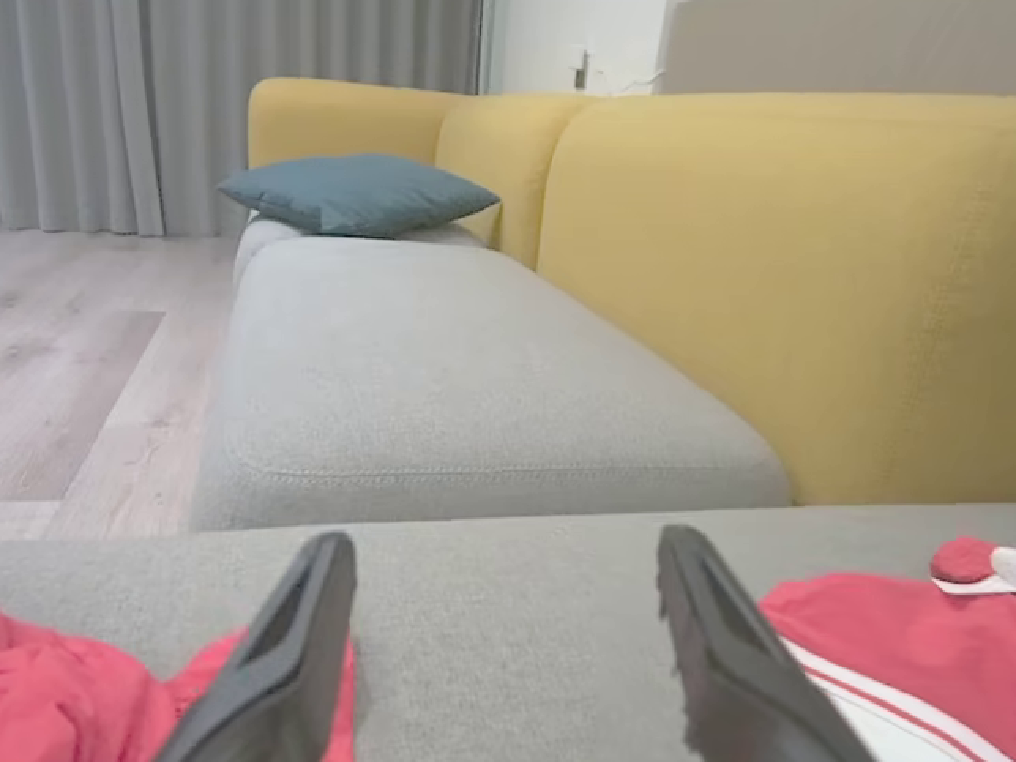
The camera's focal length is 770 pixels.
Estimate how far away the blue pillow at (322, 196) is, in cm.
178.3
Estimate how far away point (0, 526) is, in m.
1.128
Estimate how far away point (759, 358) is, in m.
0.883
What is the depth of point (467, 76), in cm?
348.6
